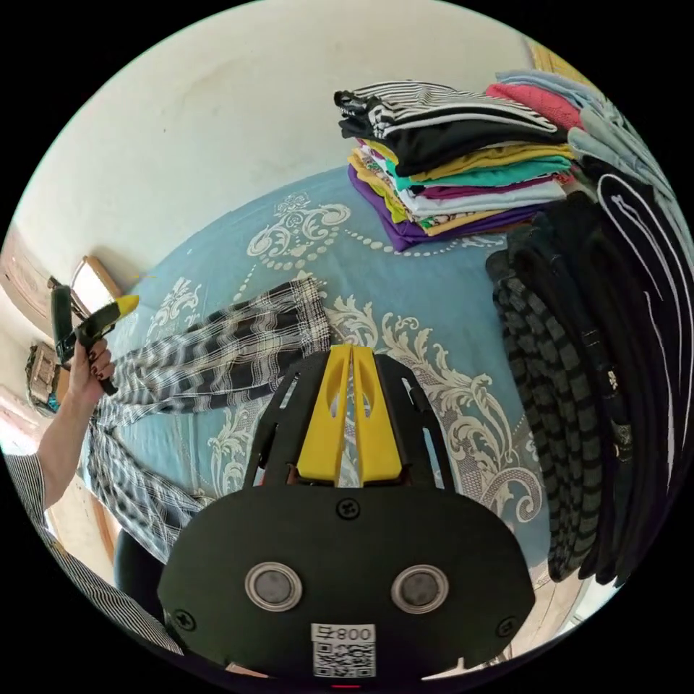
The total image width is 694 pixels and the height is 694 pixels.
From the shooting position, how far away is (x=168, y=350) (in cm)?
28.1

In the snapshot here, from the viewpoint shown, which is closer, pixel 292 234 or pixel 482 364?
pixel 482 364

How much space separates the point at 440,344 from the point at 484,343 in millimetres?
48

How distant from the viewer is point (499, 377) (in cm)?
16.2

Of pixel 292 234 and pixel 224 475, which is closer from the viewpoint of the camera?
pixel 224 475

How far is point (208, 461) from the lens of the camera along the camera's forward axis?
196 mm

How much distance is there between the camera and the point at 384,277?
23.8 cm

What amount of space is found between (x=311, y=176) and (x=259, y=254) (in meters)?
0.346

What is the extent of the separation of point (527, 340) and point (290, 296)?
25.7cm

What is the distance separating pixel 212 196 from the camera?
0.414 m

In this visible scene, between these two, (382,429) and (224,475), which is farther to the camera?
(224,475)

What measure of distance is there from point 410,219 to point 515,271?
0.461 feet

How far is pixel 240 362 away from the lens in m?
0.231

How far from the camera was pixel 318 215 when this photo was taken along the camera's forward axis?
1.102 feet

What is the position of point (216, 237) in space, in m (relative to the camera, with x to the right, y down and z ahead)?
(-0.345, -0.301, 0.418)

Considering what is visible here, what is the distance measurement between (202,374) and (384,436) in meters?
0.281

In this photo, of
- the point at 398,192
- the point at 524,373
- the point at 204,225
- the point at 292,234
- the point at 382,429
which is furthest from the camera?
the point at 204,225

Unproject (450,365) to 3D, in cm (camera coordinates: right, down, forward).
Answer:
(9.9, 1.3, 17.9)

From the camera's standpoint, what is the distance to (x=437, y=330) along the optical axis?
0.196 meters

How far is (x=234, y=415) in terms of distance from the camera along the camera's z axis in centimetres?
21.3

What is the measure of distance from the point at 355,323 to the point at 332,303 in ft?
0.142

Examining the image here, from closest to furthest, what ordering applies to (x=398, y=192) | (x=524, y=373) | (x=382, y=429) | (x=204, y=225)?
(x=382, y=429), (x=524, y=373), (x=398, y=192), (x=204, y=225)

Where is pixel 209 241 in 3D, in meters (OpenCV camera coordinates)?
(-0.372, -0.298, 0.423)
